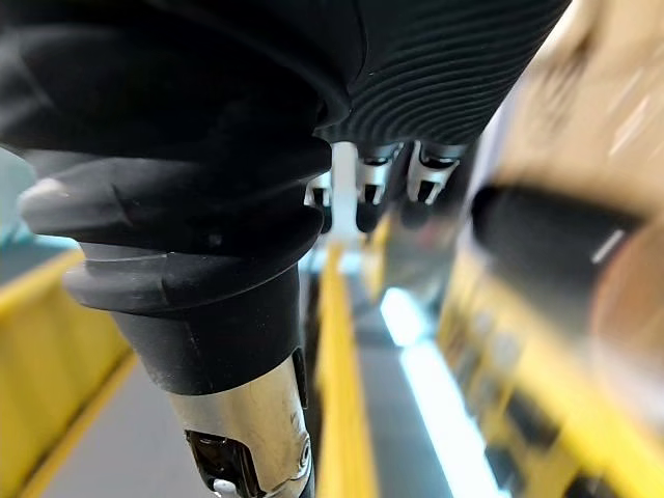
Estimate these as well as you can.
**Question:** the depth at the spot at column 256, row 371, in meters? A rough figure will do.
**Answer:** The spot at column 256, row 371 lies at roughly 0.07 meters from the camera.

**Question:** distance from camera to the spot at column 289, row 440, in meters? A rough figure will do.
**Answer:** From the lens, the spot at column 289, row 440 is about 0.09 meters away.

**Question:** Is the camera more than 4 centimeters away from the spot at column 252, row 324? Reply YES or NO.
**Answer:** YES

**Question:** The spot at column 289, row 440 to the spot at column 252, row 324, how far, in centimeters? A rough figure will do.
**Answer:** The actual distance between the spot at column 289, row 440 and the spot at column 252, row 324 is close to 4 centimeters.

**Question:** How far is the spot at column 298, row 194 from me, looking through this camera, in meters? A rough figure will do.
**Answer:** From the lens, the spot at column 298, row 194 is about 0.07 meters away.

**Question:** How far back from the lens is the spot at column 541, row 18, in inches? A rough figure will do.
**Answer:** Measured from the camera, the spot at column 541, row 18 is 3 inches away.

